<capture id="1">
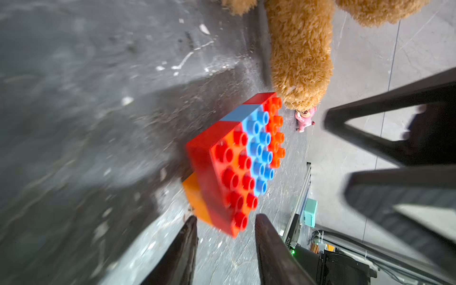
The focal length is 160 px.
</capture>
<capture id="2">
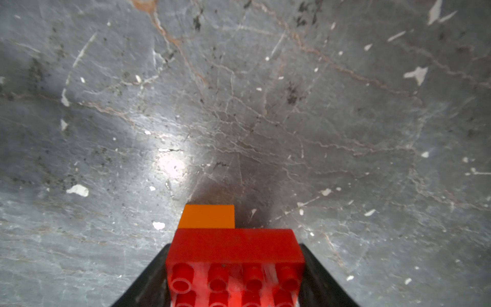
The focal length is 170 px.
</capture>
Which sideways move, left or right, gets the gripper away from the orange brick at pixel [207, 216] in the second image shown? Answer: right
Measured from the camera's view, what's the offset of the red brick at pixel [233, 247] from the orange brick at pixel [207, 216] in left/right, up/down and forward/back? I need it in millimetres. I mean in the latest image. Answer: 16 millimeters to the right, 7 millimeters down, 19 millimeters back
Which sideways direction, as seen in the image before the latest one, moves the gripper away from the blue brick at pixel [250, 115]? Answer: left
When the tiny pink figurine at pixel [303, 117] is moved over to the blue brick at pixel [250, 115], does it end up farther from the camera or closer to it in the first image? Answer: closer
